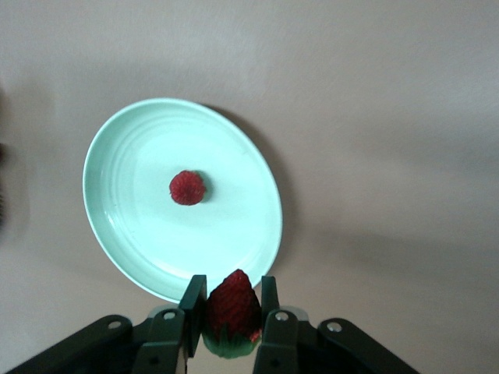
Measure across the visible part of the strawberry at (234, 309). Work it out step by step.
True size ≈ 4.1 cm
Edge pixels: (228, 358), (239, 269)
Size in pixels = √((239 - 228)² + (358 - 269)²) = 90 px
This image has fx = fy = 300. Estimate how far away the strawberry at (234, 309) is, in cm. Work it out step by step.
Depth = focal length · true size / size in pixels = 300 · 4.1 / 90 = 13.7 cm
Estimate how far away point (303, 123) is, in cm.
24.5
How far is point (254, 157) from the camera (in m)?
0.246
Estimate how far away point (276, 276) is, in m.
0.293
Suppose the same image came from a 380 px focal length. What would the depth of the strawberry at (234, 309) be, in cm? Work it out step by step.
Depth = focal length · true size / size in pixels = 380 · 4.1 / 90 = 17.3 cm
